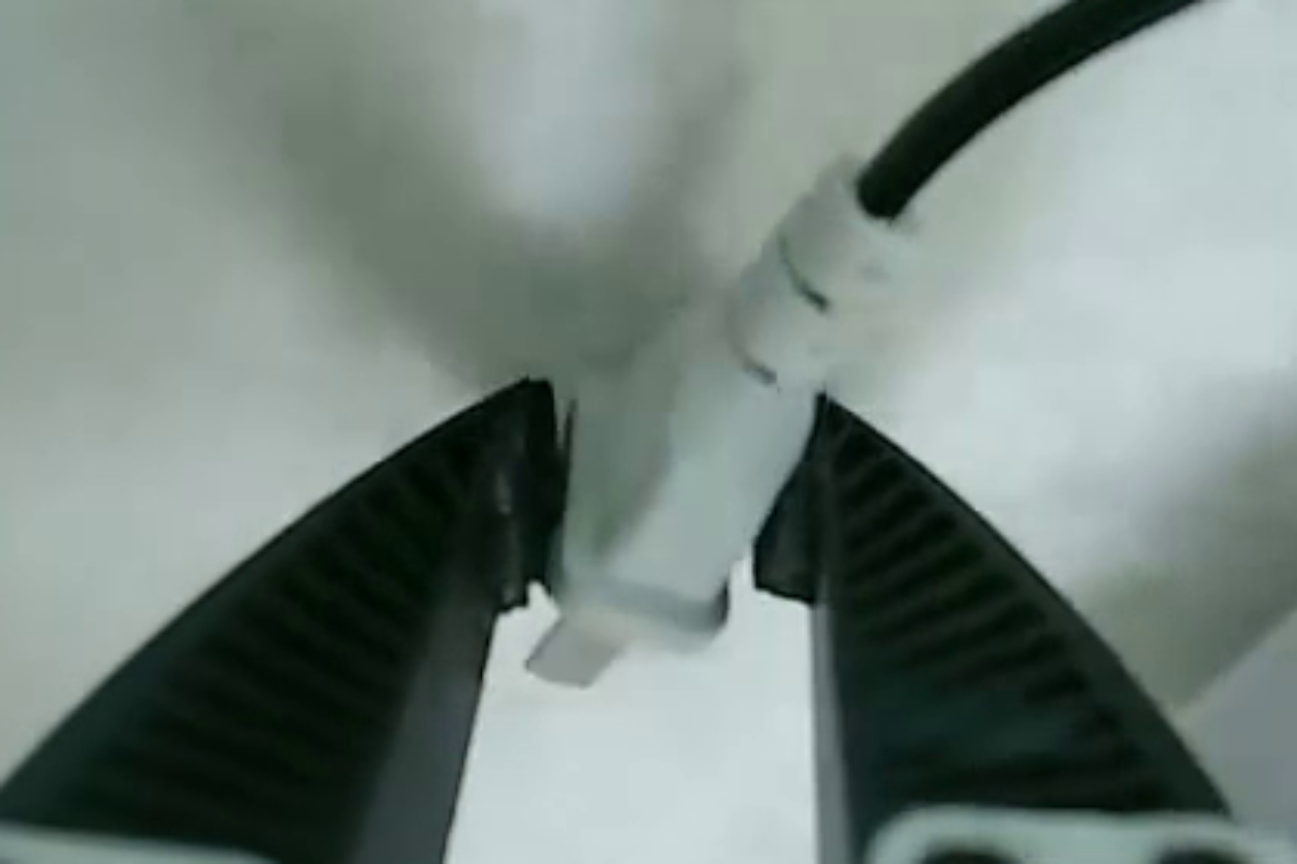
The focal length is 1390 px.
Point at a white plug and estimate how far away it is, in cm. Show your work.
Pixel: (685, 447)
Edges: (602, 375), (793, 470)
Apparent span = √((793 − 602)² + (470 − 375)²) = 213 px
Physical span ≈ 1.8 cm
Depth = focal length × physical span / apparent span = 1390 × 1.8 / 213 = 11.7 cm
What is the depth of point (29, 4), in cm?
10.6
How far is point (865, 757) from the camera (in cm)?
8.7
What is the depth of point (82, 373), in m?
0.124
